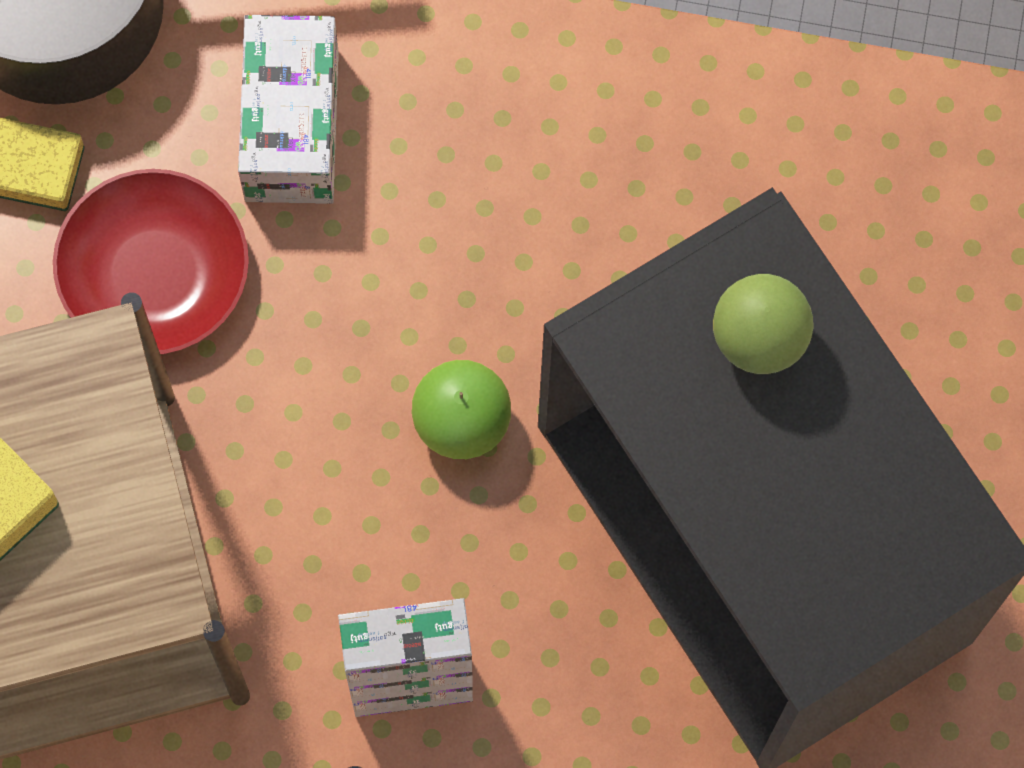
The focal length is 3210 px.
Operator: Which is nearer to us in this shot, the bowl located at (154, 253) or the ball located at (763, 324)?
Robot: The ball
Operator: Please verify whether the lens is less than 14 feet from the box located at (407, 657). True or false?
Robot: True
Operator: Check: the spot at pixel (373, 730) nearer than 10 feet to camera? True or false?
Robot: True
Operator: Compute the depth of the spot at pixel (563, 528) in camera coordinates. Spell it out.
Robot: Eight feet
